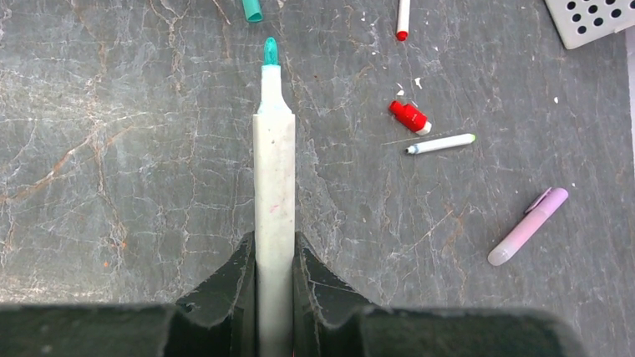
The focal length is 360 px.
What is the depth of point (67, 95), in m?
0.221
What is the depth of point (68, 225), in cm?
21.3
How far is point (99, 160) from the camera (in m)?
0.224
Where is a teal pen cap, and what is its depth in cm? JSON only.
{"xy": [252, 14], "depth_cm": 26.6}
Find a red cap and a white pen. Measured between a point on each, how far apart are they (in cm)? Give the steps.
Red cap: pixel (407, 113), depth ≈ 30.6 cm
White pen: pixel (461, 140), depth ≈ 33.3 cm
Difference in the image plane ≈ 6.3 cm
Depth difference = 33.3 − 30.6 = 2.7 cm
Distance = √(difference in the image plane² + depth difference²) = √(6.3² + 2.7²) = 6.9 cm
